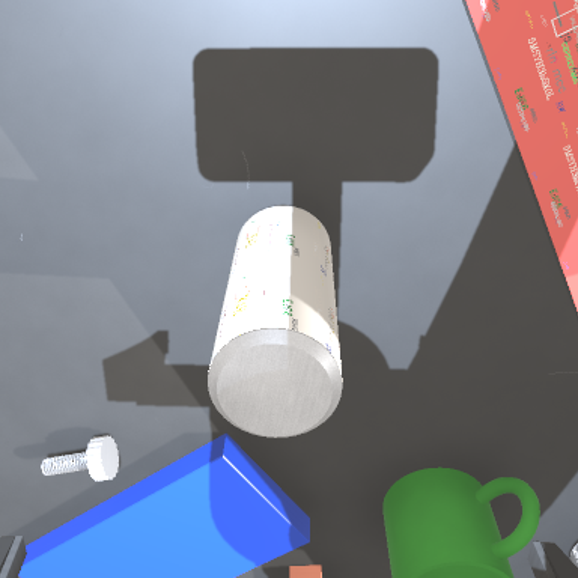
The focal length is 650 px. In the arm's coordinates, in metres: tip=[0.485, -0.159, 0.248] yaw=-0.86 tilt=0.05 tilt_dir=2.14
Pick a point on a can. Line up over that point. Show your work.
Can: at (279, 328)
Spot straight below the gripper: (293, 168)
Error right in the picture ≈ -0.004 m
Error up in the picture ≈ -0.019 m
Picture right, in the arm's axes = (cos(yaw), sin(yaw)) = (cos(-0.86), sin(-0.86)) = (0.652, -0.758)
Picture up, in the arm's axes = (-sin(yaw), cos(yaw)) = (0.758, 0.652)
Move = error right × picture right + error up × picture up = -0.004 × (0.652, -0.758) + (-0.019) × (0.758, 0.652) = (-0.017, -0.009) m
New position = tip + move = (0.485, -0.159) + (-0.017, -0.009) = (0.468, -0.168) m
Distance to move = √((-0.017)² + (-0.009)²) = 0.019 m
Lined up before the move (within 0.02 m)? 0.019 < 0.02, so yes
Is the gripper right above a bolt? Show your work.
Bolt: at (94, 459)
Spot straight below the gripper: (293, 168)
Error right in the picture ≈ -0.123 m
Error up in the picture ≈ -0.192 m
Picture right, in the arm's axes = (cos(yaw), sin(yaw)) = (cos(-0.86), sin(-0.86)) = (0.652, -0.758)
Picture up, in the arm's axes = (-sin(yaw), cos(yaw)) = (0.758, 0.652)
Move = error right × picture right + error up × picture up = -0.123 × (0.652, -0.758) + (-0.192) × (0.758, 0.652) = (-0.226, -0.032) m
New position = tip + move = (0.485, -0.159) + (-0.226, -0.032) = (0.259, -0.191) m
Distance to move = √((-0.226)² + (-0.032)²) = 0.228 m
Lined up (within 0.02 m)? 0.228 ≥ 0.02, so no
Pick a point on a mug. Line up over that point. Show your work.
Mug: at (453, 526)
Spot straight below the gripper: (293, 168)
Error right in the picture ≈ 0.106 m
Error up in the picture ≈ -0.208 m
Picture right, in the arm's axes = (cos(yaw), sin(yaw)) = (cos(-0.86), sin(-0.86)) = (0.652, -0.758)
Picture up, in the arm's axes = (-sin(yaw), cos(yaw)) = (0.758, 0.652)
Move = error right × picture right + error up × picture up = 0.106 × (0.652, -0.758) + (-0.208) × (0.758, 0.652) = (-0.089, -0.216) m
New position = tip + move = (0.485, -0.159) + (-0.089, -0.216) = (0.396, -0.375) m
Distance to move = √((-0.089)² + (-0.216)²) = 0.234 m
Lined up before the move (within 0.02 m)? 0.234 ≥ 0.02, so no
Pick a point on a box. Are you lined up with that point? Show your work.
Box: at (178, 524)
Spot straight below the gripper: (293, 168)
Error right in the picture ≈ -0.071 m
Error up in the picture ≈ -0.250 m
Picture right, in the arm's axes = (cos(yaw), sin(yaw)) = (cos(-0.86), sin(-0.86)) = (0.652, -0.758)
Picture up, in the arm's axes = (-sin(yaw), cos(yaw)) = (0.758, 0.652)
Move = error right × picture right + error up × picture up = -0.071 × (0.652, -0.758) + (-0.250) × (0.758, 0.652) = (-0.236, -0.109) m
New position = tip + move = (0.485, -0.159) + (-0.236, -0.109) = (0.249, -0.268) m
Distance to move = √((-0.236)² + (-0.109)²) = 0.260 m
Lined up (within 0.02 m)? 0.260 ≥ 0.02, so no
